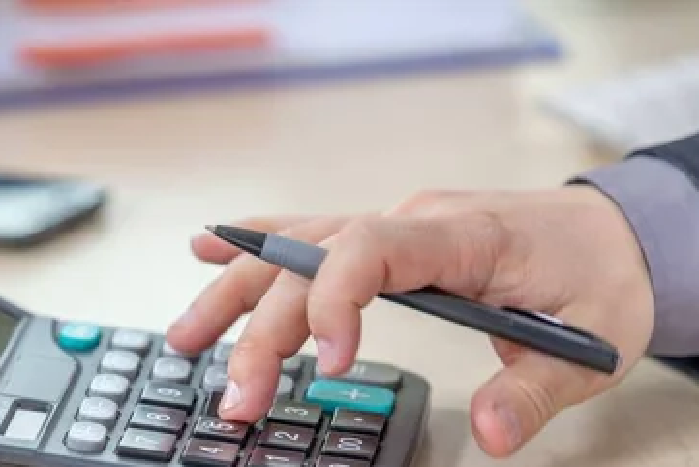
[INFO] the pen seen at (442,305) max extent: 13.1 centimeters
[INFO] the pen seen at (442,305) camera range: 78.5 centimeters
